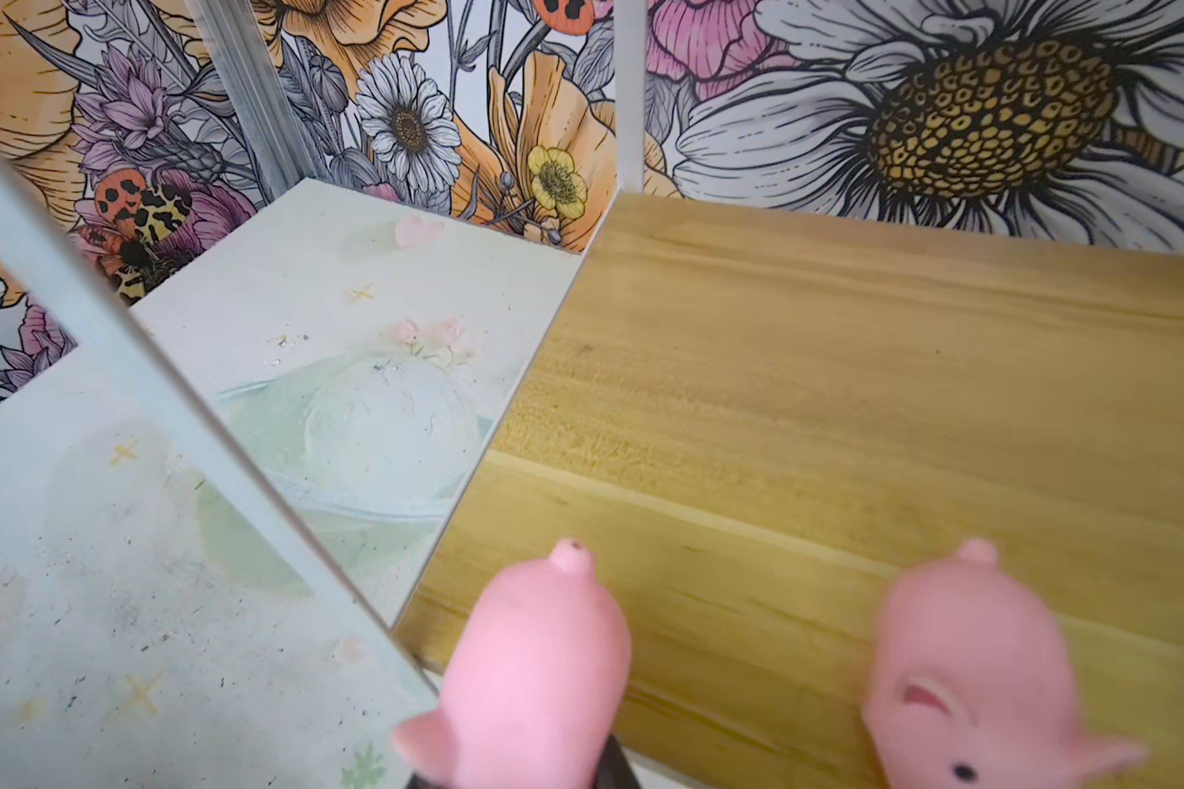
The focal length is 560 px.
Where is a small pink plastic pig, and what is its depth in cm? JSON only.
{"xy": [990, 755], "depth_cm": 8.9}
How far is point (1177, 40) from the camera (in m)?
0.249
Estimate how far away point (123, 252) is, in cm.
55.7
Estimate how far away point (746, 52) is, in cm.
34.4
